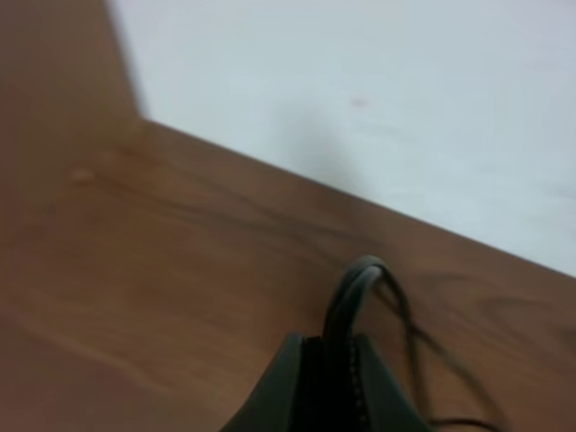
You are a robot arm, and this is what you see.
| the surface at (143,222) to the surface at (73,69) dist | 21.4 cm |
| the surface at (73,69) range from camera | 53.4 cm |
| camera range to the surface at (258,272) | 53.2 cm |
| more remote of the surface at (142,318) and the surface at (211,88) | the surface at (211,88) |
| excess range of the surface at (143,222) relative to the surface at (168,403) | 13.9 cm |
